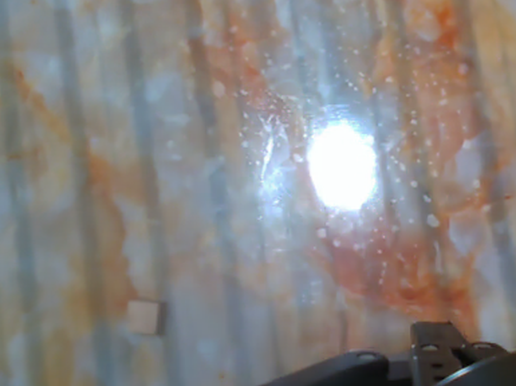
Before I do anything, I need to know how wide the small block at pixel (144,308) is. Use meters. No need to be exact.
roughly 0.02 meters

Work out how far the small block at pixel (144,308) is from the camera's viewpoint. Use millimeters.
roughly 404 millimeters

